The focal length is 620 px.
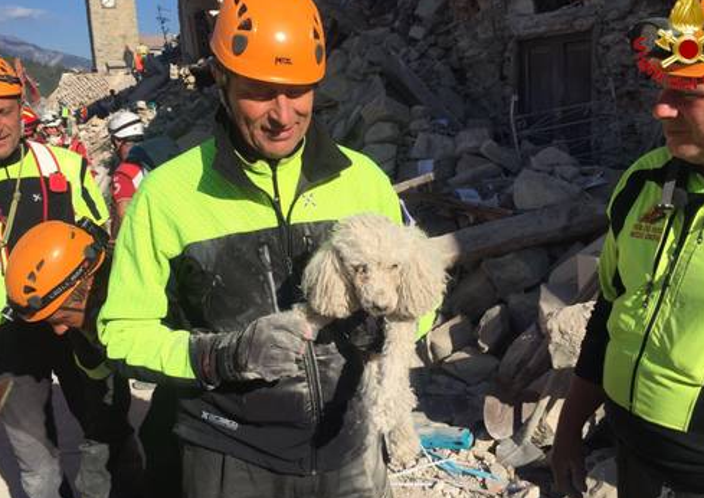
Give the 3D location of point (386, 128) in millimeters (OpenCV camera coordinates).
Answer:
(610, -2128, 11023)

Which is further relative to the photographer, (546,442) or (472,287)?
(472,287)

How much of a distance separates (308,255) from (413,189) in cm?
614

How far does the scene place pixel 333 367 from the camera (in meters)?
2.15

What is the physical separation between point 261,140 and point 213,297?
54 cm

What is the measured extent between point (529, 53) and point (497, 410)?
26.6 ft

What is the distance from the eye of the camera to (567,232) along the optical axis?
6.46m

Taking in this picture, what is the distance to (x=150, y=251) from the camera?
2.03m

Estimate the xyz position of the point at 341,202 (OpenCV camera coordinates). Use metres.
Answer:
(-0.04, -0.16, 2.18)

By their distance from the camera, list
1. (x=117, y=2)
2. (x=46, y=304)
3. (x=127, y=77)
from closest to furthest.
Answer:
(x=46, y=304) → (x=127, y=77) → (x=117, y=2)

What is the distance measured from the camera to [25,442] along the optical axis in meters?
3.60

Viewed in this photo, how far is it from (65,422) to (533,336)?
14.1 ft

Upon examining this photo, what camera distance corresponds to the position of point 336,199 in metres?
2.18

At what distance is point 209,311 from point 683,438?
158 cm

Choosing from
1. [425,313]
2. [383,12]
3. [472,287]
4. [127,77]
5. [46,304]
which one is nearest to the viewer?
[425,313]

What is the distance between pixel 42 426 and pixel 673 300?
3.40 metres

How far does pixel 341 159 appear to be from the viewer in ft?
7.27

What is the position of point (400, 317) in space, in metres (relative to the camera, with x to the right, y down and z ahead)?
(0.16, 0.22, 2.02)

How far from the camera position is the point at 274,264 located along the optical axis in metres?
2.09

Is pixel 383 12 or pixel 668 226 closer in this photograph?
pixel 668 226

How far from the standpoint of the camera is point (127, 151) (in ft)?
20.1

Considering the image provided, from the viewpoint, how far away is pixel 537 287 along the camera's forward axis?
631 cm

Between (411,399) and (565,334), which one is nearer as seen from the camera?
(411,399)
